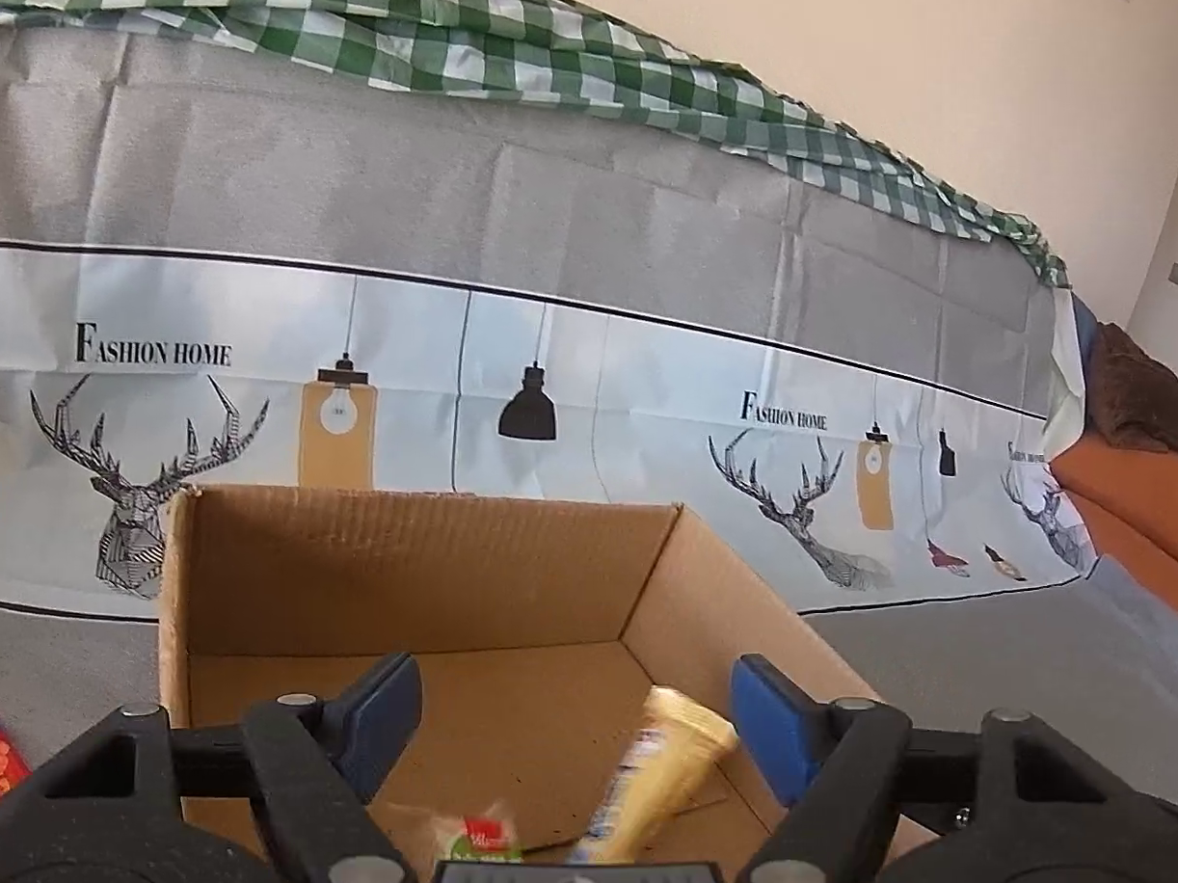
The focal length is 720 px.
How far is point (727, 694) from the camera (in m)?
0.376
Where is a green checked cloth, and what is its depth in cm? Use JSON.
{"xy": [375, 13], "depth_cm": 43.6}
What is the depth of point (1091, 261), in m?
1.291
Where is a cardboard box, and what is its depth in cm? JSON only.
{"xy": [542, 617], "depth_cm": 41.2}
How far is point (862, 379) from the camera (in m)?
0.800
